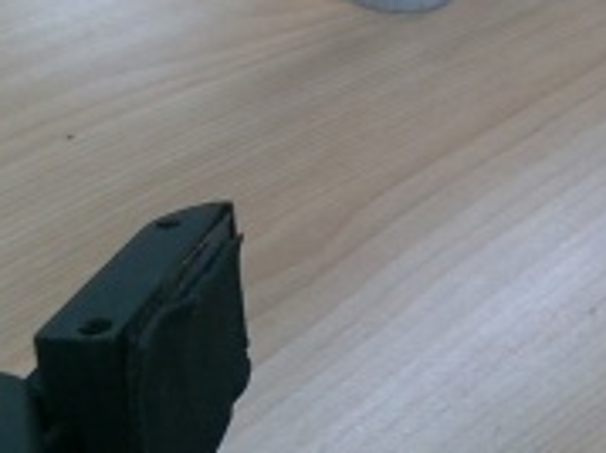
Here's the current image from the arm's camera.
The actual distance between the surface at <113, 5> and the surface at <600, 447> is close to 25.1 cm.
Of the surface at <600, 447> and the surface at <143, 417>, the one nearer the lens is the surface at <143, 417>.
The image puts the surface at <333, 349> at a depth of 21.4 cm.
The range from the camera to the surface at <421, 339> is 21.3 cm.
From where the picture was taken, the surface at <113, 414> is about 7.7 cm away.
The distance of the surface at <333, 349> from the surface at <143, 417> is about 14.0 cm.
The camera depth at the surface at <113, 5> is 31.7 cm.
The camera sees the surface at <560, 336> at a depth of 20.9 cm.
